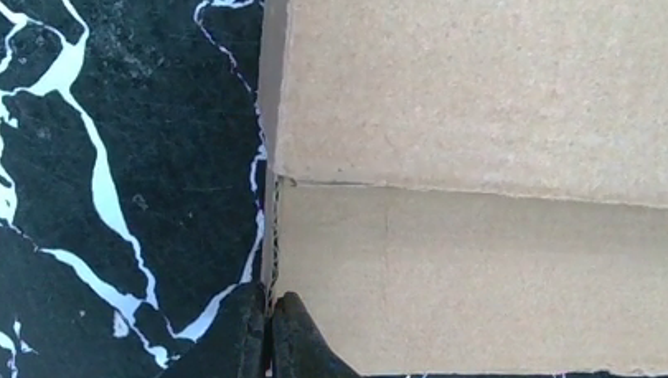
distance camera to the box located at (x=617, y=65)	0.184 m
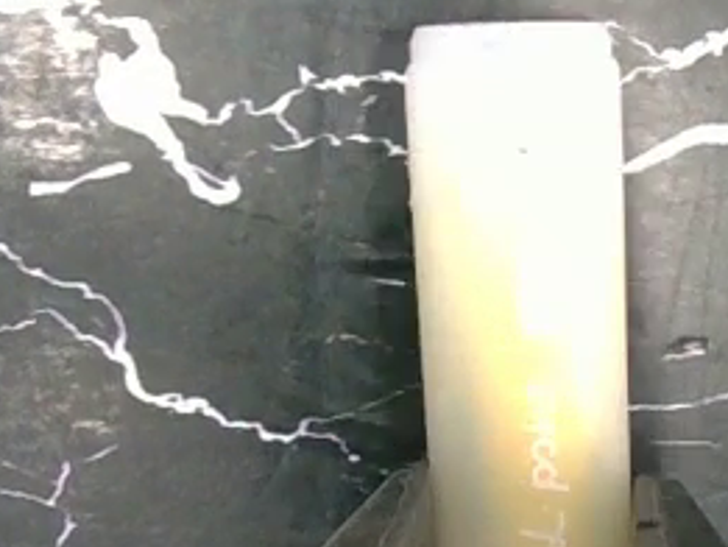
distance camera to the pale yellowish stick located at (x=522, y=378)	0.132 m
